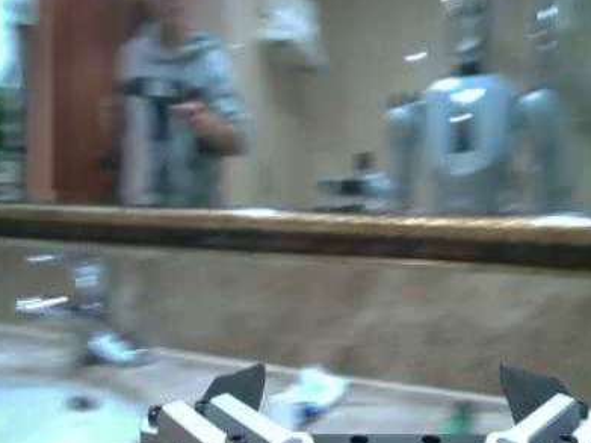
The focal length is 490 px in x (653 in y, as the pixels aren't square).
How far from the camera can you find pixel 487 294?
2.007 feet

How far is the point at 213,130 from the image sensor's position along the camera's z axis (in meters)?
1.455

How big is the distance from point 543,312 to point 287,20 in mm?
1630

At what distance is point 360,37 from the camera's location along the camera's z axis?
7.582 feet

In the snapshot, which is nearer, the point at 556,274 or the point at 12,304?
the point at 556,274

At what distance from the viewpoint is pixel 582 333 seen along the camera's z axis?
0.561m

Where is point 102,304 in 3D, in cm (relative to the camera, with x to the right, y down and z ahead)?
(-28.8, 9.4, 77.9)

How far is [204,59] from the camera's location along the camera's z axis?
1.491 meters

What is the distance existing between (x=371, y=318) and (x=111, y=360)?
1.293 ft

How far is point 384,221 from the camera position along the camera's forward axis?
2.209 ft

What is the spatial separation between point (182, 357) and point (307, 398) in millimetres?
286

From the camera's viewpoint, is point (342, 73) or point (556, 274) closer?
point (556, 274)

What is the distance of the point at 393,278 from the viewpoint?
666 mm

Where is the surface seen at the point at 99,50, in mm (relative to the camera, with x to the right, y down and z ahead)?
(-712, -470, 1895)

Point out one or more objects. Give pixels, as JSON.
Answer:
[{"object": "green bottle", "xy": [458, 418]}]

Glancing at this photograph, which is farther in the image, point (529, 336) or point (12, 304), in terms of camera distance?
point (12, 304)

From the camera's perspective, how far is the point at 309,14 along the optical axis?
205.5cm

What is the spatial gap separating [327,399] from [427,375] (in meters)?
0.142
